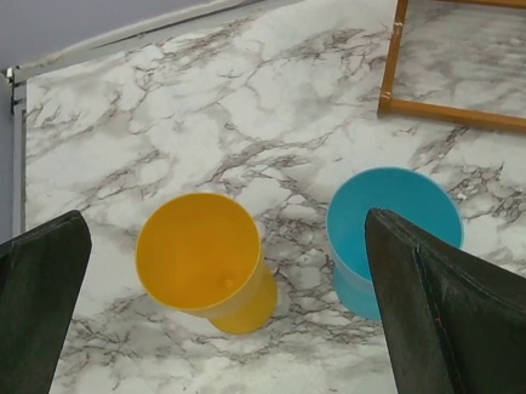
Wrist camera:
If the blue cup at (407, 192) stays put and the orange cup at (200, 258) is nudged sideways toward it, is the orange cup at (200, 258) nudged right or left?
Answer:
right
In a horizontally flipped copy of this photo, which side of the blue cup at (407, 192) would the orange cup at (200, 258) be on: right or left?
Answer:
right
